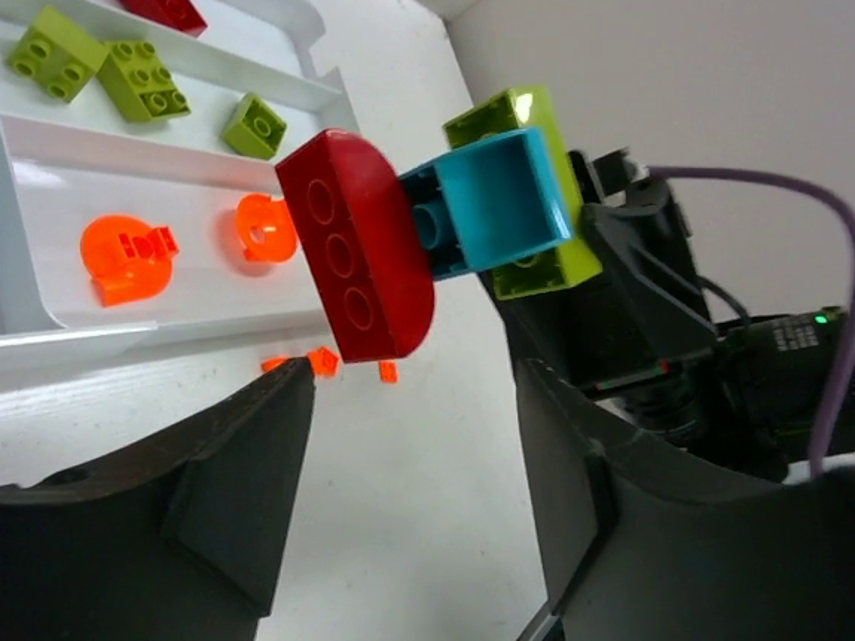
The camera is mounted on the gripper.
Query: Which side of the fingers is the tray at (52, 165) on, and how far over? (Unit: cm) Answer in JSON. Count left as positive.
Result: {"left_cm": 19.0}
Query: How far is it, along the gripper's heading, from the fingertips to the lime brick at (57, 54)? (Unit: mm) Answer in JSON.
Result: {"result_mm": 192}
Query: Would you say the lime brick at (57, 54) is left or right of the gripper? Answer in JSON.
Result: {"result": "left"}
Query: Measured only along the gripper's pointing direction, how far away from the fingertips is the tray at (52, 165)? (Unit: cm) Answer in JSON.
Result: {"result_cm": 15.5}
